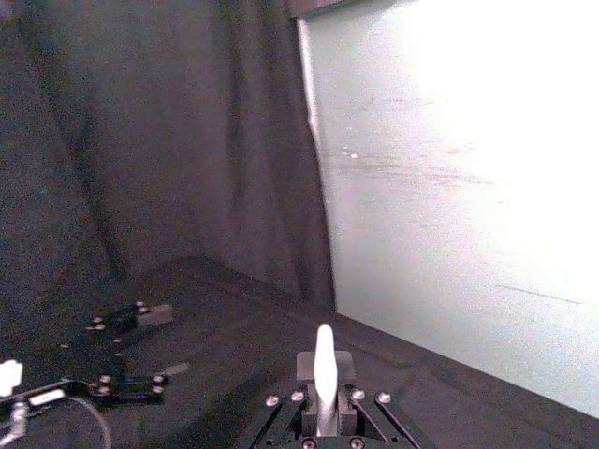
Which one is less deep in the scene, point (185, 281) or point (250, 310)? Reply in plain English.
Point (250, 310) is closer to the camera.

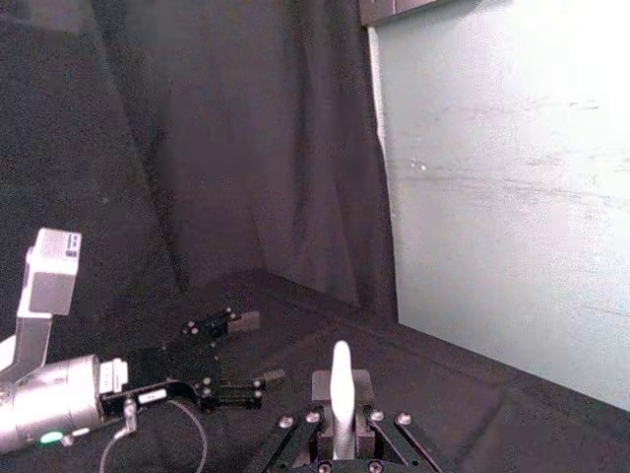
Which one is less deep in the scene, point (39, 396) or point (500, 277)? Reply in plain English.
Point (39, 396) is closer to the camera.

